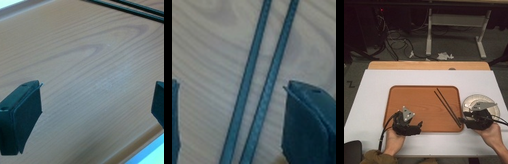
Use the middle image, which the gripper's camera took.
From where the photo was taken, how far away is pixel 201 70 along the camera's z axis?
202 mm

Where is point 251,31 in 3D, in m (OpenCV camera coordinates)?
(-0.002, -0.033, 0.219)

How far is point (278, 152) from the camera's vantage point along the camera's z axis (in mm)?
181

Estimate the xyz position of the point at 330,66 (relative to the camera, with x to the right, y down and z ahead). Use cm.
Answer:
(4.5, -0.9, 21.1)

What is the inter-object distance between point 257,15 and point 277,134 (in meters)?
0.08

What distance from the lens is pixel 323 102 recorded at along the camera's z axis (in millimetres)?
91

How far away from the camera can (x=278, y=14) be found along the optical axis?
227mm

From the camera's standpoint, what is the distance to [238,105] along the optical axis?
19.2 centimetres

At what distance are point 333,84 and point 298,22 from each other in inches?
1.92

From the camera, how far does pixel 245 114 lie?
0.625 ft

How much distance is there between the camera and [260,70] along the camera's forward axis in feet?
0.67

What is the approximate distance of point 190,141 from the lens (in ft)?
0.59

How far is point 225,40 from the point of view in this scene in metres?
0.21

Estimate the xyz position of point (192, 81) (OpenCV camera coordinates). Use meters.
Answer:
(-0.038, 0.000, 0.198)
